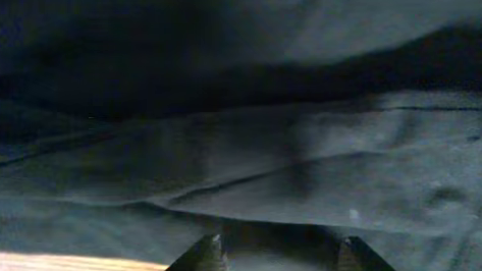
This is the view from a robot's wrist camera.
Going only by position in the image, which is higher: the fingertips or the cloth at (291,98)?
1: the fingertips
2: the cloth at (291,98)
2
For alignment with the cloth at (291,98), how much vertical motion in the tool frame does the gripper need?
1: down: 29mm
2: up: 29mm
2
